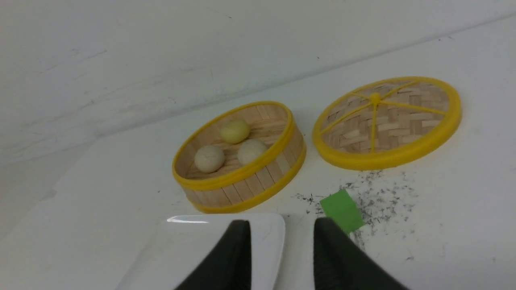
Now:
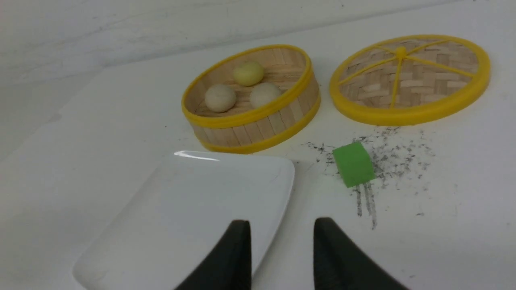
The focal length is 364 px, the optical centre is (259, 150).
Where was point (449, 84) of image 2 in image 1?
[423, 124]
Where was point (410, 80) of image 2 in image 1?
[386, 123]
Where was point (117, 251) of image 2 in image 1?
out of view
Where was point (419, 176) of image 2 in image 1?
[405, 219]
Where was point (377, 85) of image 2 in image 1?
[356, 131]
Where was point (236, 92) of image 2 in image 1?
[224, 151]
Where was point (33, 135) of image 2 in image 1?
[32, 212]
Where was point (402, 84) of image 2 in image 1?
[380, 128]
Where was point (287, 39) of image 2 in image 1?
[270, 93]
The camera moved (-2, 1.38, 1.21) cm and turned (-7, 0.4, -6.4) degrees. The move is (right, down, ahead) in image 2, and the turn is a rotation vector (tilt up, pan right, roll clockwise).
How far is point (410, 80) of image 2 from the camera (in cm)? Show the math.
Match in image 1: (386, 123)
Lens distortion: small
With the camera's turn undone = (386, 123) rotated by (7, -0.4, 6.4) degrees = (390, 92)
Shift in x = 390 - 410 = -20 px
Pixels from centre = 390 - 259 = 131 px
Depth = (focal length * move right - pixels from centre * move ahead) / shift = (364 * (-2) - 131 * 1.21) / (-20) = (-728 - 158.51) / (-20) = -886.51 / (-20) = 44.3 cm
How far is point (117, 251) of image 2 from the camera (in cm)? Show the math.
Match in image 1: out of view, so can't triangulate
Depth by eye ~ 46.1 cm
